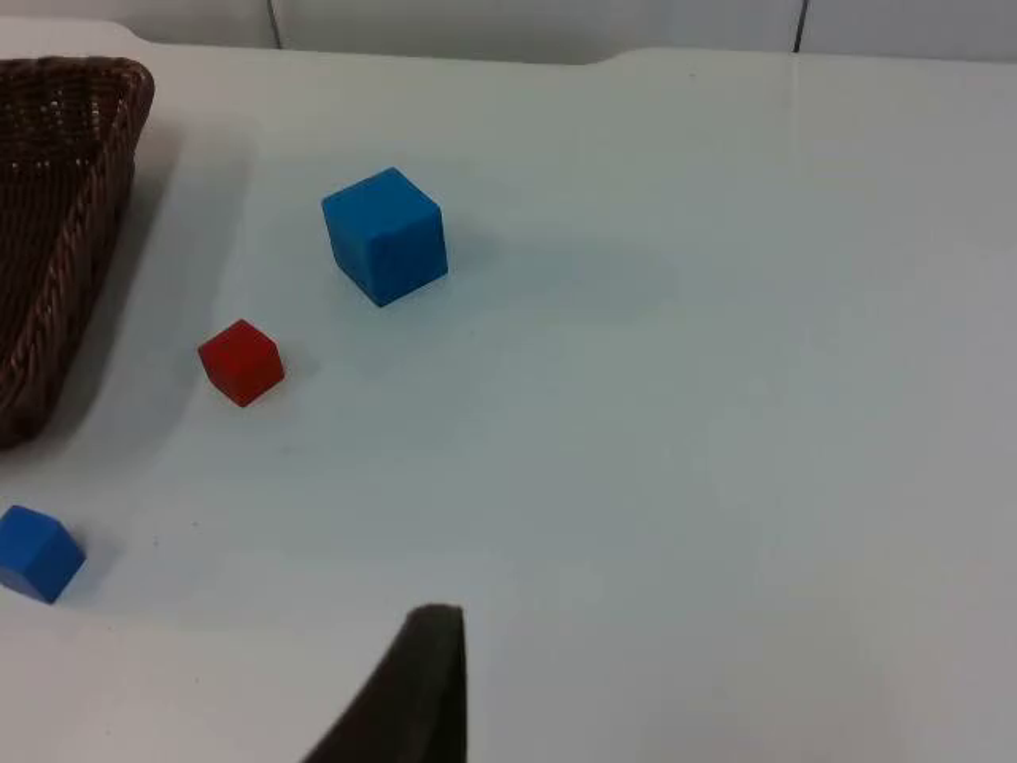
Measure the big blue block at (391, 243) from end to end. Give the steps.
Actual size: about 6.6 cm
Edges: (361, 182), (414, 288)
Size in the image = sqrt((414 - 361)^2 + (288 - 182)^2) = 119 px
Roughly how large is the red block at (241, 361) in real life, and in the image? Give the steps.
Actual size: about 3.8 cm
Edges: (221, 333), (264, 392)
Size in the image = sqrt((264 - 221)^2 + (392 - 333)^2) = 73 px
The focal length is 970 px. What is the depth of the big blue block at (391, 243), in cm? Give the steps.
Depth = focal length * actual size / size in the image = 970 * 6.6 / 119 = 53.8 cm
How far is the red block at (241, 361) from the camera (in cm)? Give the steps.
Depth = focal length * actual size / size in the image = 970 * 3.8 / 73 = 50.5 cm
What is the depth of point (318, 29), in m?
0.758
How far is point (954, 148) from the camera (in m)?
0.633
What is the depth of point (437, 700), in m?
0.090
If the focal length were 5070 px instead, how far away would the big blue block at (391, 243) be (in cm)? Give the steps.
Depth = focal length * actual size / size in the image = 5070 * 6.6 / 119 = 281.2 cm
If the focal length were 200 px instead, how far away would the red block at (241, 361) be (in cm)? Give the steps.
Depth = focal length * actual size / size in the image = 200 * 3.8 / 73 = 10.4 cm
